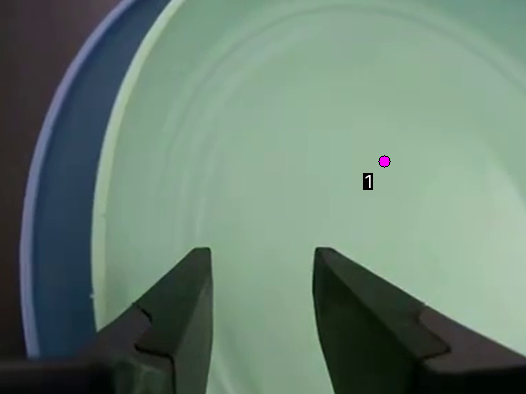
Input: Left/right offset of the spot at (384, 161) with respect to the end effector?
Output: 59 mm to the right
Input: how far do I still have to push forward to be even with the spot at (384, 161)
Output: 87 mm
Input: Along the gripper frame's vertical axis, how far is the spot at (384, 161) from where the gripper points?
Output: 6 mm up
